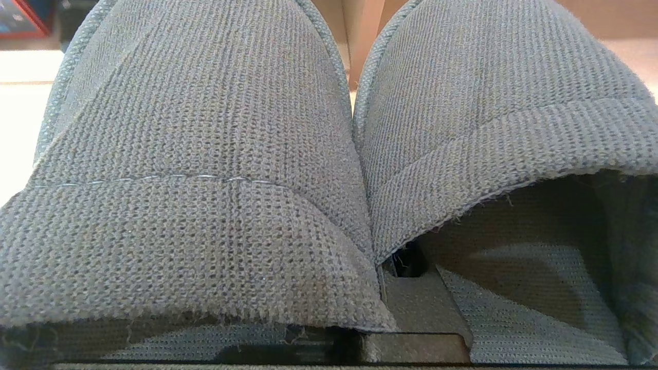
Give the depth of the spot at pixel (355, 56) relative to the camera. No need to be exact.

0.69 m

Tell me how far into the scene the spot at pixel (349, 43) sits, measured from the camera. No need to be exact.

0.69 m

